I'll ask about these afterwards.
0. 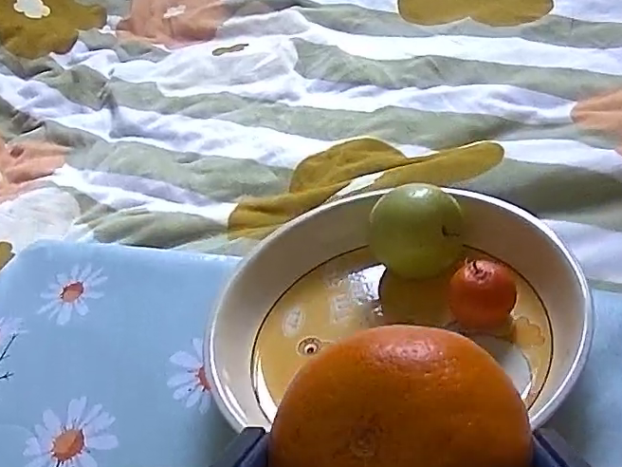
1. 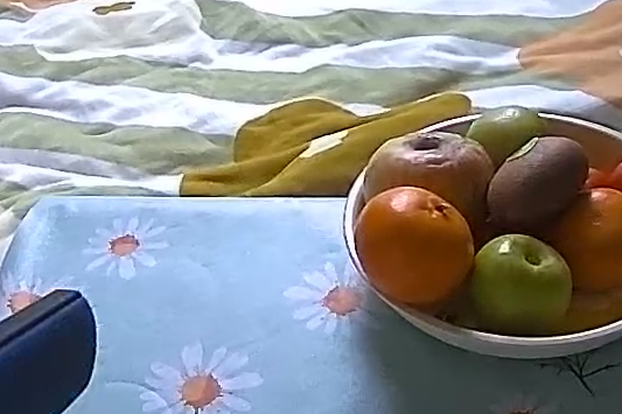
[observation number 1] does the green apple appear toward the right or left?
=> right
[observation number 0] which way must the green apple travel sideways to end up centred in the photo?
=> left
